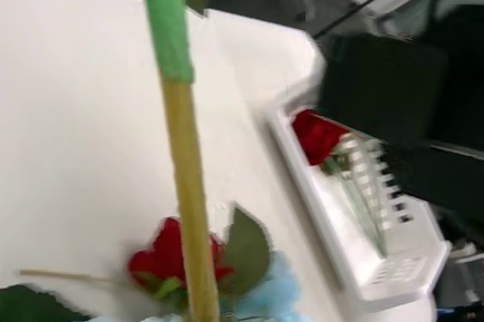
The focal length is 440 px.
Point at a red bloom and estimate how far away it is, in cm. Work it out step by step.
Location: (317, 138)
Endpoints: (294, 120), (332, 149)
Size in pixels = sqrt((332 - 294)^2 + (149 - 120)^2) = 48 px
Actual size ≈ 7.6 cm
Depth = focal length * actual size / size in pixels = 440 * 7.6 / 48 = 69.7 cm
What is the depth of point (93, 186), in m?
0.401
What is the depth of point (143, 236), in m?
0.426
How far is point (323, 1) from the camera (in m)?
3.802
